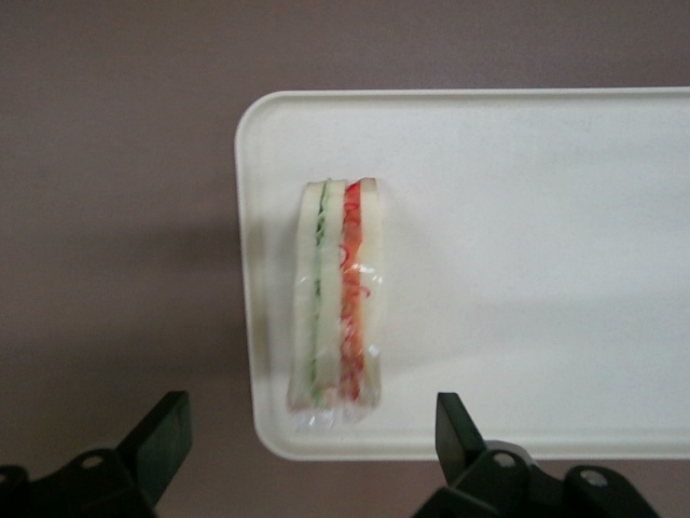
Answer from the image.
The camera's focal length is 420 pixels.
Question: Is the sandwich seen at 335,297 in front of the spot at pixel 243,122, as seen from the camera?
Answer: Yes

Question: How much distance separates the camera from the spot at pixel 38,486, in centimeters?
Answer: 10.4

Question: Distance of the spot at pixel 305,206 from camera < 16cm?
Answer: No

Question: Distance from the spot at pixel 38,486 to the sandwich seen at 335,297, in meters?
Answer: 0.149

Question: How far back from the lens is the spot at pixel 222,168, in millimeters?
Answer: 282

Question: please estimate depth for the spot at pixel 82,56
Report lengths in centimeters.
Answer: 26.7

